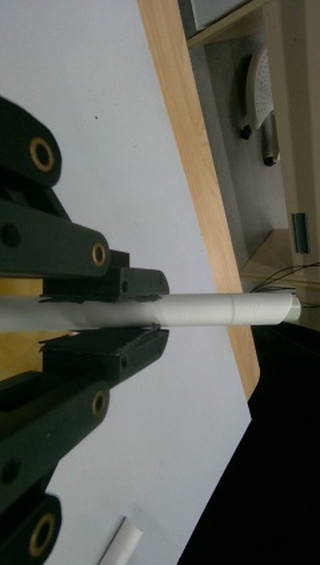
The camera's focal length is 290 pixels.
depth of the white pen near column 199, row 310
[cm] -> 11.5 centimetres.
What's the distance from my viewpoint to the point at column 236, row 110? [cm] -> 150.5 centimetres.
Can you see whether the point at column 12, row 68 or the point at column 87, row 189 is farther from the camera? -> The point at column 87, row 189.
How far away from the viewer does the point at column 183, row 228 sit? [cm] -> 34.4 centimetres.
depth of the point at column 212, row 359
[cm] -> 43.0 centimetres.
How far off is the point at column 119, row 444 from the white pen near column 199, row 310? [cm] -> 25.7 centimetres.
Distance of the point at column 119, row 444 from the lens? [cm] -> 30.6 centimetres.
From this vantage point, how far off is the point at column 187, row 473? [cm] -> 41.2 centimetres.
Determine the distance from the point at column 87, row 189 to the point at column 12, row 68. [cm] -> 9.2 centimetres.
